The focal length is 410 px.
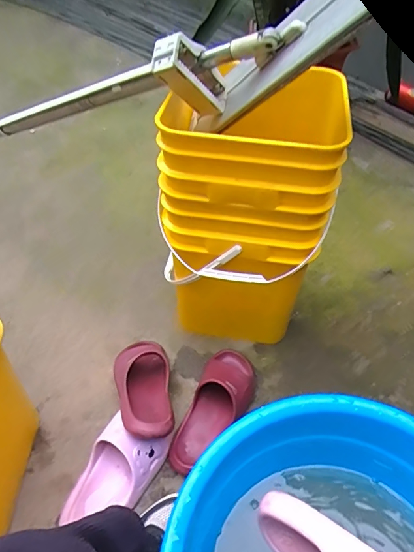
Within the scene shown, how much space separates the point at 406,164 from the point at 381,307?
2.090ft

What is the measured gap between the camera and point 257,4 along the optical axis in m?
1.263

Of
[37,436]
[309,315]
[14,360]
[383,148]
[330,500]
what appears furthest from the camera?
[383,148]

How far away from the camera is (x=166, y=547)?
18.85 inches

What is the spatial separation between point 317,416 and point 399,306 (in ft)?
1.535

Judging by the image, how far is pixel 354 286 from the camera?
0.997 meters

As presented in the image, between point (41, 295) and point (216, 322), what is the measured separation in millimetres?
431

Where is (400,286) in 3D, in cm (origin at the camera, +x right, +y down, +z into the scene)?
(46.9, 2.6, 99.8)

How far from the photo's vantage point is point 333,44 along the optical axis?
46.8 centimetres

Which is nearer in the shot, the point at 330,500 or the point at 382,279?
the point at 330,500

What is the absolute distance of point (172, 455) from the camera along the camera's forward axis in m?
0.707

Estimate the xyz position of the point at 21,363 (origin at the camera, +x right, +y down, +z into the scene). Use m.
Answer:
(-0.371, 0.174, 0.824)

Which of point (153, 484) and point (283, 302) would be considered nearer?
point (153, 484)

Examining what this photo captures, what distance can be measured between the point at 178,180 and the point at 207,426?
428 mm

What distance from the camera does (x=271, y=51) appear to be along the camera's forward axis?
1.849 ft

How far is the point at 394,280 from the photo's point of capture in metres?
1.013

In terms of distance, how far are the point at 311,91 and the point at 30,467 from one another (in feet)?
2.629

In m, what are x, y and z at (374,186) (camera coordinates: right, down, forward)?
(0.524, -0.279, 1.289)

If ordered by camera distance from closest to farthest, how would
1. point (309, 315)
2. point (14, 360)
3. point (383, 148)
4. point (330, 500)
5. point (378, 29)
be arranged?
point (330, 500), point (14, 360), point (309, 315), point (383, 148), point (378, 29)

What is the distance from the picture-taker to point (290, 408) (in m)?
0.599

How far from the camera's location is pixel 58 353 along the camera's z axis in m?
0.849

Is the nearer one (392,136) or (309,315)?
(309,315)

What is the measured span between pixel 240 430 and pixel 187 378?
0.868ft
